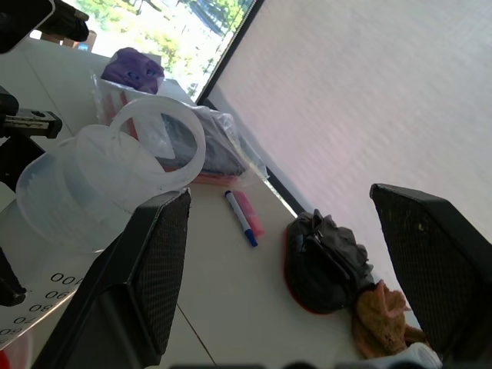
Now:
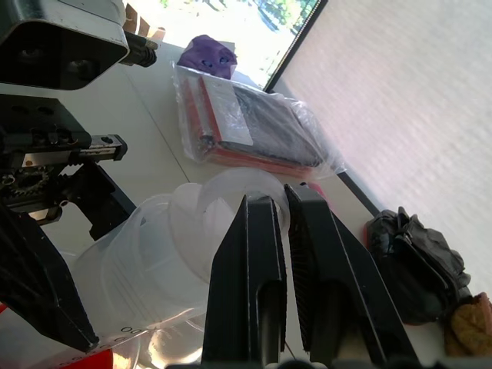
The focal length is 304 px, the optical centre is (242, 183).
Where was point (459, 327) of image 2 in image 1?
[361, 311]
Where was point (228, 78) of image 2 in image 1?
[155, 90]
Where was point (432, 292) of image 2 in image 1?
[338, 284]
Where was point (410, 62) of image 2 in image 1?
[327, 75]
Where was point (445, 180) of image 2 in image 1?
[359, 181]
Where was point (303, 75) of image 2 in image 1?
[235, 84]
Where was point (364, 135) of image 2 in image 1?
[292, 141]
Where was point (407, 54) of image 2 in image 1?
[325, 68]
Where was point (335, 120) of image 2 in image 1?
[266, 127]
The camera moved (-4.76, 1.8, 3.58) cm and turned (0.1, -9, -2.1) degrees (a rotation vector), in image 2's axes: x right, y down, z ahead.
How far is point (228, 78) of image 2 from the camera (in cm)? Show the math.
Same point in image 1: (155, 90)
Lens distortion: small
Corrected for the turn = (155, 90) rotated by (-0.1, 9, 2.1) degrees = (208, 91)
Parallax in x = 208 - 228 = -20 px
Pixels from centre = 208 - 242 = -34 px
Depth = (focal length × move right - pixels from centre × move ahead) / parallax = (304 × (-4.76) - (-34) × 3.58) / (-20) = (-1447.04 - (-121.72)) / (-20) = -1325.32 / (-20) = 66.3 cm
